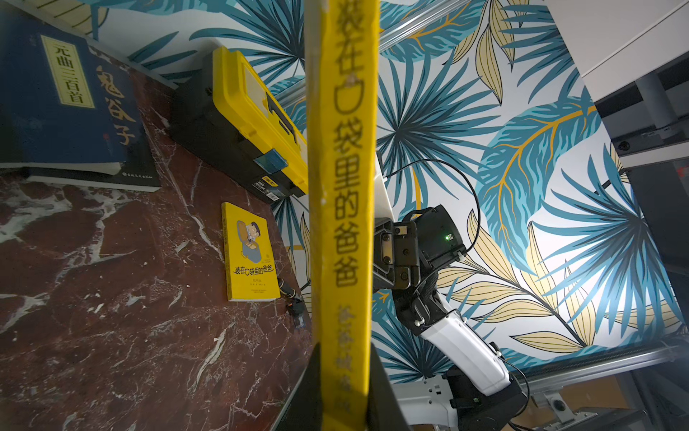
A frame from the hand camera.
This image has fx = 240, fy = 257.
[request] If y grows downward from the top of the photo, does the bright yellow book at 249,264 have a smaller y than the blue book at 70,120?
[reply] no
[request] When the bright yellow book at 249,264 is spotted after the blue book at 70,120 during a straight side-to-side glance across the photo, toward which side, right or left, is the glance moving?
[reply] right
[request] Suppose a person claims the bright yellow book at 249,264 is farther from the lens than the blue book at 70,120. Is that person wrong or right?
[reply] right
[request] A hand reaching in from which edge of the photo is less likely to knock the blue book at 70,120, right or left?
[reply] right
